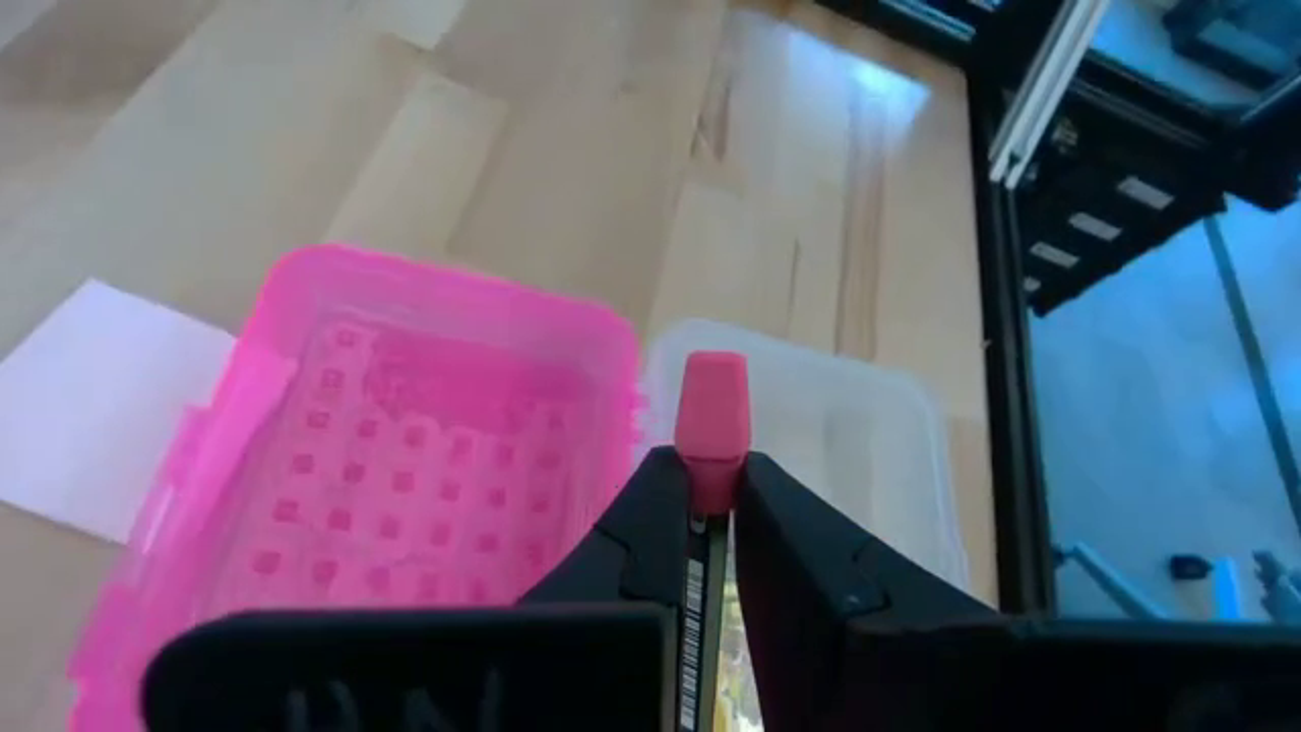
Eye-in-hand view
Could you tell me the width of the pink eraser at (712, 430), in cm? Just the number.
1.1
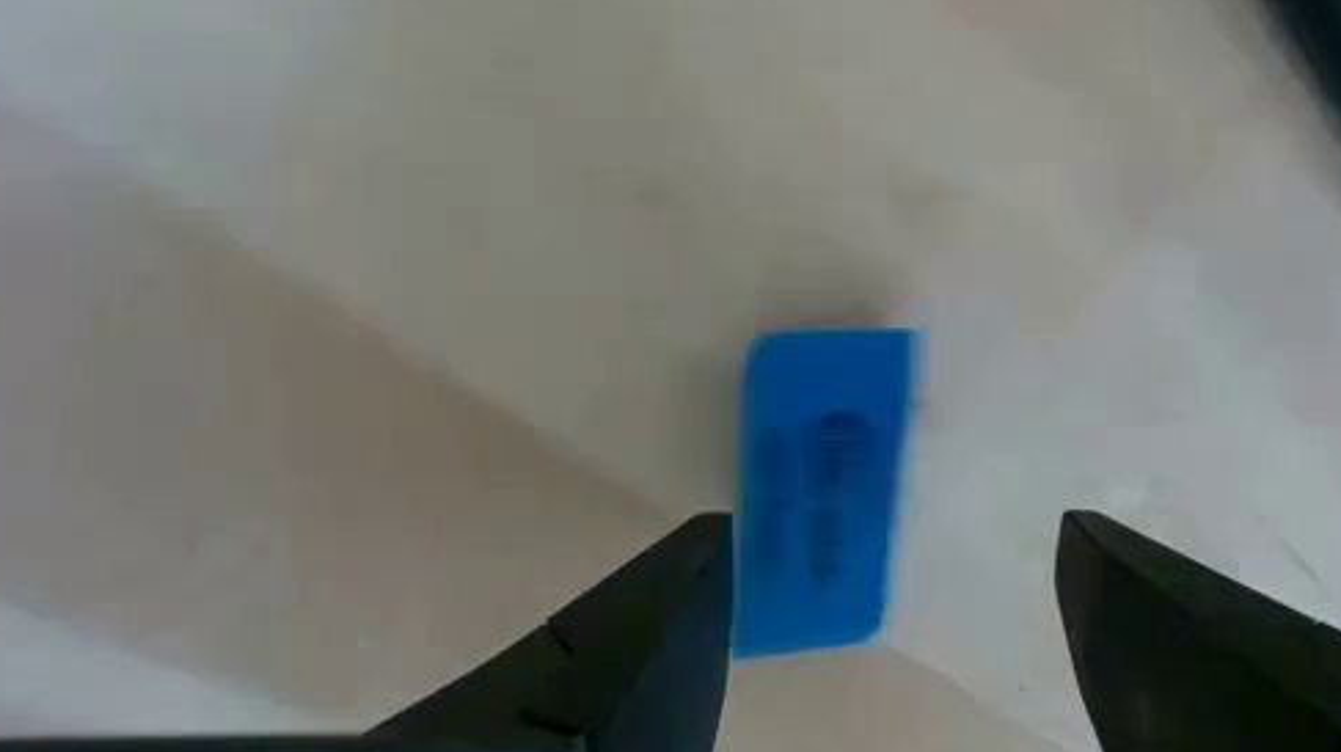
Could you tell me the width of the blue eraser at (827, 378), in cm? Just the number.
2.1
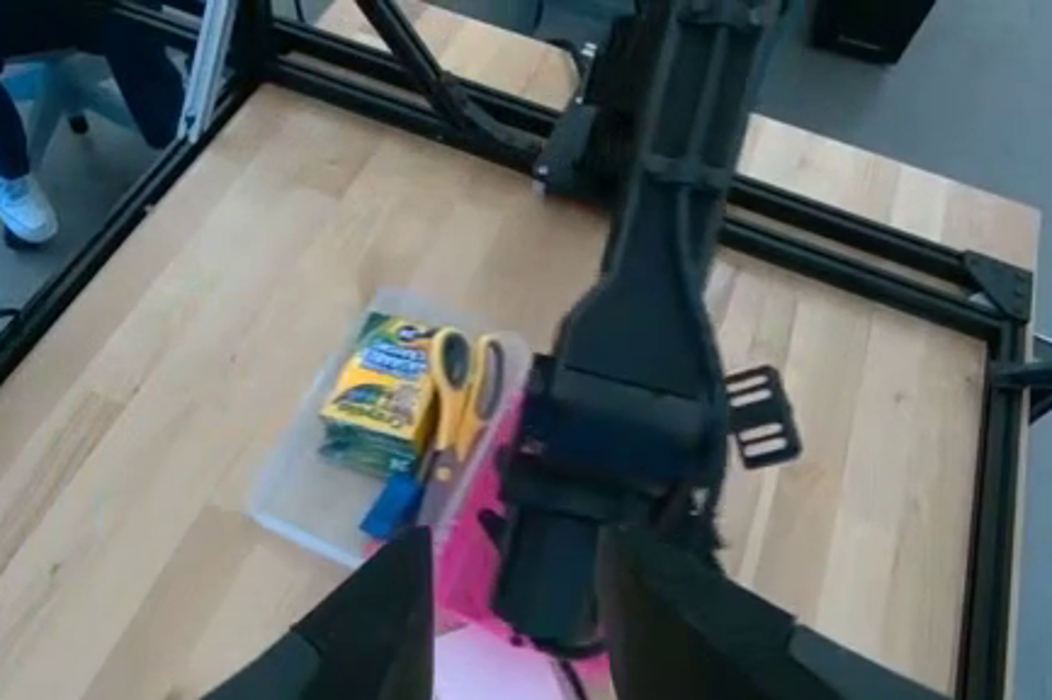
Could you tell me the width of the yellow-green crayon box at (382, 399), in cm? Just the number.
6.9
